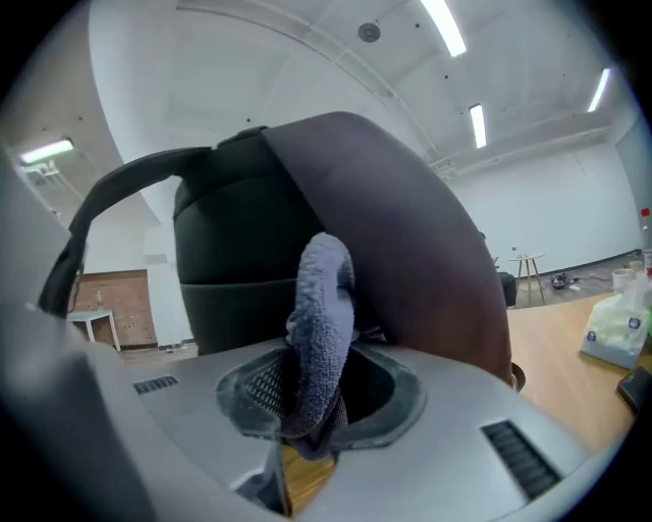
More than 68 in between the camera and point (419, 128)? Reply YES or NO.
YES.
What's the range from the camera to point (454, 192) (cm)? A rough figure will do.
Around 309 cm.
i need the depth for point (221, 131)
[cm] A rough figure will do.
Around 181 cm.
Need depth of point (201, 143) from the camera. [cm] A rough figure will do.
Around 185 cm.
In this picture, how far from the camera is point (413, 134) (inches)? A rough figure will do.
Around 94 in.
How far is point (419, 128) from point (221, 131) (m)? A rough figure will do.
Around 3.76 m.
